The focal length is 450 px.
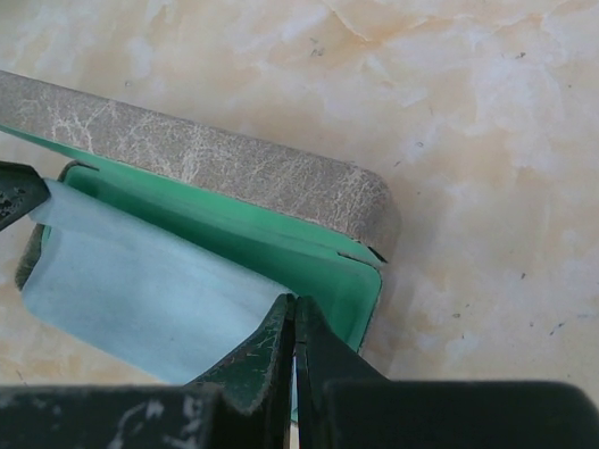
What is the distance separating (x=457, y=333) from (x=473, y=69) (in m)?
0.11

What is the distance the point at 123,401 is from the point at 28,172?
179 mm

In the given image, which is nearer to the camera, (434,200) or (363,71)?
(434,200)

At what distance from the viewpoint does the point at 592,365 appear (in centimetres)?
15.1

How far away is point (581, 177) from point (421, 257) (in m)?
0.07

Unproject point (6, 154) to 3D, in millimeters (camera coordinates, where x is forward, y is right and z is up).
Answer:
(247, -161, 39)

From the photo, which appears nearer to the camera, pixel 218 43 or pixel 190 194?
pixel 190 194

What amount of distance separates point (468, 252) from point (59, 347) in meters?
0.19

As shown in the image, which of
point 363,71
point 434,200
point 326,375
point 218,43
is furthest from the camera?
point 218,43

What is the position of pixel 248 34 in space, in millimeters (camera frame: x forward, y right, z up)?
(221, -25, 92)

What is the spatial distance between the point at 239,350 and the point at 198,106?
0.15 metres

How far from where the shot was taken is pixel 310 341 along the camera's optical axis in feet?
0.33

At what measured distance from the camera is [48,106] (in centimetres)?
13.2

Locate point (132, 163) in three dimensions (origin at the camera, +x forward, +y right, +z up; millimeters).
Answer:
(120, -44, 16)

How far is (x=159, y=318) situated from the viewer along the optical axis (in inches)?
7.35

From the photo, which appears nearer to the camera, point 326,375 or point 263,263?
point 326,375

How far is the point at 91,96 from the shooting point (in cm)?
12.9

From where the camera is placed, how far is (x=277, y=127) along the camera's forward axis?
20.5cm

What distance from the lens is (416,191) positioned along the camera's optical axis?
182 mm

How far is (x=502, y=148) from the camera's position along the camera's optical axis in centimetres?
17.6

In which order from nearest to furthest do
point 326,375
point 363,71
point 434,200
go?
point 326,375 < point 434,200 < point 363,71

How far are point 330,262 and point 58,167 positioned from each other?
0.16 m

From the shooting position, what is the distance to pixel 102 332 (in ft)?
0.64
